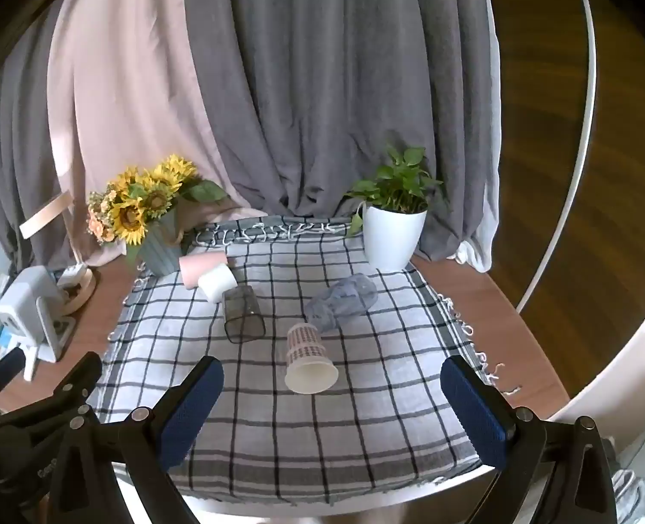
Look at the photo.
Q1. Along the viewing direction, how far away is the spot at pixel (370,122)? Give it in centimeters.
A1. 55.6 centimeters

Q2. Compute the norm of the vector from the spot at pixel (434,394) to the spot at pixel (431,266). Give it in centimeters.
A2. 34.8 centimeters

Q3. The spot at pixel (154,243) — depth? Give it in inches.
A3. 20.2 inches

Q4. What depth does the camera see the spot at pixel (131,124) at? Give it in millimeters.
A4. 464 millimeters

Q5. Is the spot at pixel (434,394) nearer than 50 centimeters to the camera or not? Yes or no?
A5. Yes

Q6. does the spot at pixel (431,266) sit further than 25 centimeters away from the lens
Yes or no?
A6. Yes

